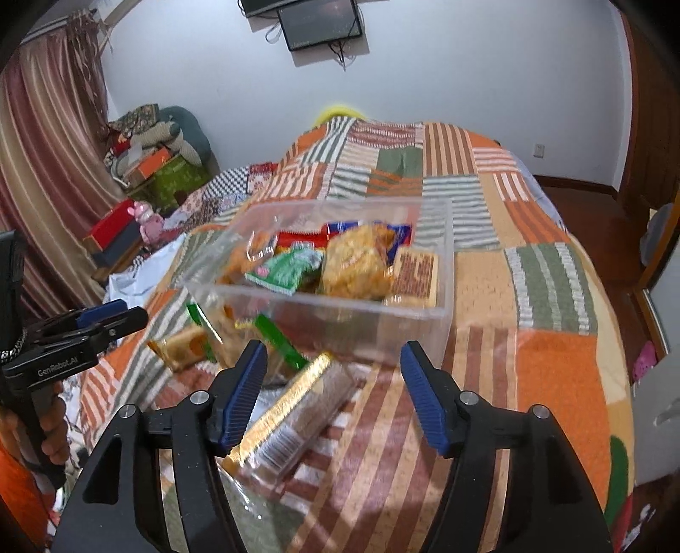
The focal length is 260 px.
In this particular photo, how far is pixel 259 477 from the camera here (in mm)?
124

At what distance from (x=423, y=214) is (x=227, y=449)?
0.27 metres

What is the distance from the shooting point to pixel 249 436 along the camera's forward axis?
5.48 inches

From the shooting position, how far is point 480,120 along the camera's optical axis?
3.710ft

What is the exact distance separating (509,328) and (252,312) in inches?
8.93

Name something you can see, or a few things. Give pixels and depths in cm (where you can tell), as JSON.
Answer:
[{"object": "clear plastic box", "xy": [425, 311]}, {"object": "green-edged packet", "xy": [276, 340], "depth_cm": 18.7}, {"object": "curtain", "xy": [43, 170]}, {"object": "bedspread", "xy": [531, 340], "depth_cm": 17.5}, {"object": "long gold-edged biscuit packet", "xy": [293, 413], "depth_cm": 15.4}, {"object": "small gold packet", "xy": [183, 345], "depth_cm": 22.2}]

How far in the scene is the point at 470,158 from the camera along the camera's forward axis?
490 mm

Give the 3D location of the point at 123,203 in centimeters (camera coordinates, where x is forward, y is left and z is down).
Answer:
(85.3, 92.5, -34.7)

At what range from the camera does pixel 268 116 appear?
133.1 cm

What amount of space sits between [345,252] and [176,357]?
0.20 meters

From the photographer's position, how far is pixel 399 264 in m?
0.21

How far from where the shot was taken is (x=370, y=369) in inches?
8.25

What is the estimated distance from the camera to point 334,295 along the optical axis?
18.7 cm

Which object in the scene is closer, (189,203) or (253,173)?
(253,173)

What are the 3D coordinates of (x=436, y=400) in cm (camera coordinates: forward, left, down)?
(7.5, -3.4, 3.8)

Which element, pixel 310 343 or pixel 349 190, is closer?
pixel 310 343

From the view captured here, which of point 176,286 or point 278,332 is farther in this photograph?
point 176,286

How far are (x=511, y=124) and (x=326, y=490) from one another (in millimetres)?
1781
